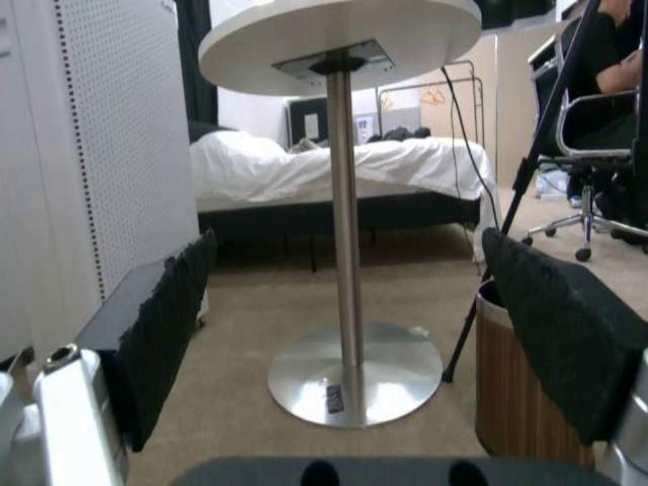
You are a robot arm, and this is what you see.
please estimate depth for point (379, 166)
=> From where the picture was taken, point (379, 166) is about 1825 millimetres away.
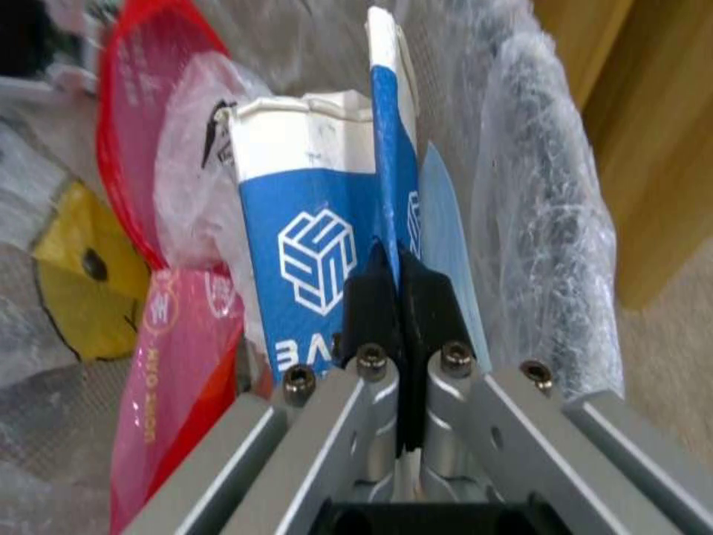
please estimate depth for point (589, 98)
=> From where the picture was taken, point (589, 98) is about 594 millimetres away.
